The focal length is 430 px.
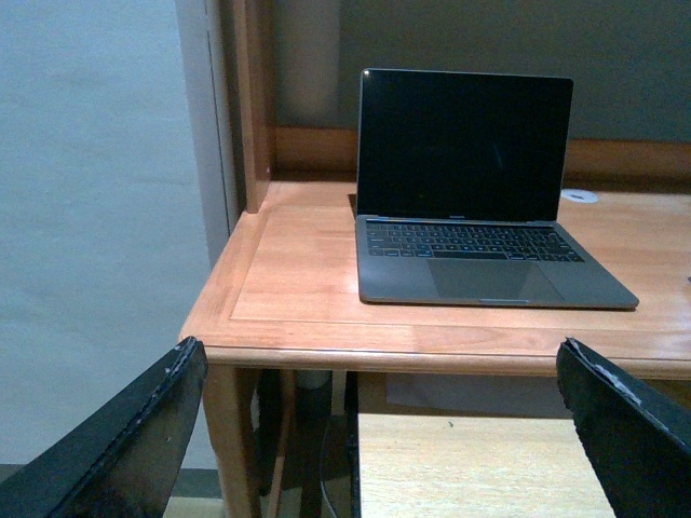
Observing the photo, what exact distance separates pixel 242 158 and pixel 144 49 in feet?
0.633

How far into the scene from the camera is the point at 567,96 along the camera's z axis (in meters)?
0.579

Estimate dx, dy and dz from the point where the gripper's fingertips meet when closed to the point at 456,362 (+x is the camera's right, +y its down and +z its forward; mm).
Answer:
(84, 60, 259)

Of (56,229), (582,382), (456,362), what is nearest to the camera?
(582,382)

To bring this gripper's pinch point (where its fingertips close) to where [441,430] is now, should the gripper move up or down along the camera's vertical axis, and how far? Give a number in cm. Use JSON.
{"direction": "down", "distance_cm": 12.0}

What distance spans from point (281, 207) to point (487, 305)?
0.343 metres

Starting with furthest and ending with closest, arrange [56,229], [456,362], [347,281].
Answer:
[56,229], [347,281], [456,362]

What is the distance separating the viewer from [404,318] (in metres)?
0.410

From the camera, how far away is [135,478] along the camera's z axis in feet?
0.240

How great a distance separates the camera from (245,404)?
46.5 cm

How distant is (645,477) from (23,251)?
2.573 feet

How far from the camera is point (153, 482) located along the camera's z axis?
79 millimetres

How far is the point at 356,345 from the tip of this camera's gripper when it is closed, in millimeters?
277

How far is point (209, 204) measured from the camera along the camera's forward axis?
0.631 metres

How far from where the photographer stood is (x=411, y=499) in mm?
313

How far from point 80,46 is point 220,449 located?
0.498 m

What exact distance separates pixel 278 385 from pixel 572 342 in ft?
3.062

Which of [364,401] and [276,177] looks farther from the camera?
[276,177]

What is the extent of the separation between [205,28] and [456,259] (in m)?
0.449

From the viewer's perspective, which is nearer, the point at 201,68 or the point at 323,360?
the point at 323,360

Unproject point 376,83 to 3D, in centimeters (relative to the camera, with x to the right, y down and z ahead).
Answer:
(4.1, -23.7, 56.1)

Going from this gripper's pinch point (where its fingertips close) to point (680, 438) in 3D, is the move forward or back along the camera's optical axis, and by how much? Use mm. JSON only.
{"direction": "back", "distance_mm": 33}

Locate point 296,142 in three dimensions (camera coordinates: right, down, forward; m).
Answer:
(-0.087, -0.220, 0.774)

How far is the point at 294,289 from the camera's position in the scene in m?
0.450

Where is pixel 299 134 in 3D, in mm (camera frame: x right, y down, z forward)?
(-80, -233, 766)

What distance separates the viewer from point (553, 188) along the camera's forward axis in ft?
1.989

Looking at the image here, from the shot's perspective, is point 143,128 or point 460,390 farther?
point 143,128
